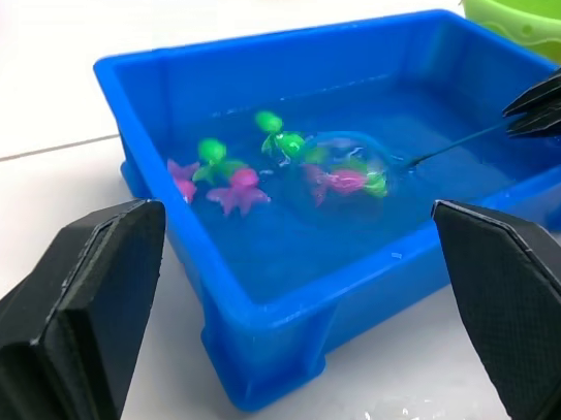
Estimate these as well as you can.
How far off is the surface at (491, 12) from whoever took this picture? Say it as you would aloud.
Thirty-five centimetres
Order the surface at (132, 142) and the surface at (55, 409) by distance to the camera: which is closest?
The surface at (55, 409)
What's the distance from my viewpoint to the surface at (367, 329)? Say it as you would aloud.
Twenty-one centimetres
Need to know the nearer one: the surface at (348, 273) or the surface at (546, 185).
The surface at (348, 273)
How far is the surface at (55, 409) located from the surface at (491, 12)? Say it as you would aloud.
Forty-one centimetres
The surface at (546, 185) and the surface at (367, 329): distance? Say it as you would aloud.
Eleven centimetres
